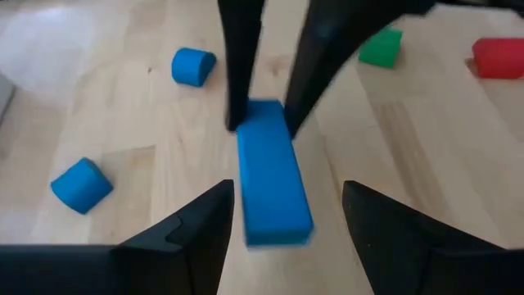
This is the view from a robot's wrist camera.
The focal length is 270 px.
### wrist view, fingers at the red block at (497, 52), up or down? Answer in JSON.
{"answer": "up"}

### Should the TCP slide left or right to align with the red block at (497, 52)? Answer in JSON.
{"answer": "right"}

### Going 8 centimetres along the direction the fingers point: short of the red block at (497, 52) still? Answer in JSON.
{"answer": true}

